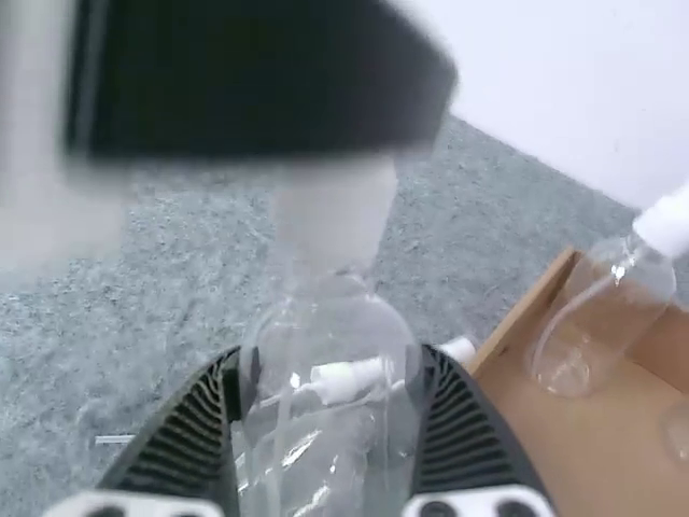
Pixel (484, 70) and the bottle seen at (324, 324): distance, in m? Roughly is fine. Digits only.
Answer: 0.47
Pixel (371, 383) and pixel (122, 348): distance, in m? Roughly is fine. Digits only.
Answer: 0.20
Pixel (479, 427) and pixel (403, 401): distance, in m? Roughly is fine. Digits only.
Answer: 0.02
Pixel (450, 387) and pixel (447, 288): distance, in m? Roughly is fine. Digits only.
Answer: 0.23
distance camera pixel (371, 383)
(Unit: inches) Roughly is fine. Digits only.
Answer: 4
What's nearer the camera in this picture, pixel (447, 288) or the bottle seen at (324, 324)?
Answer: bottle seen at (324, 324)
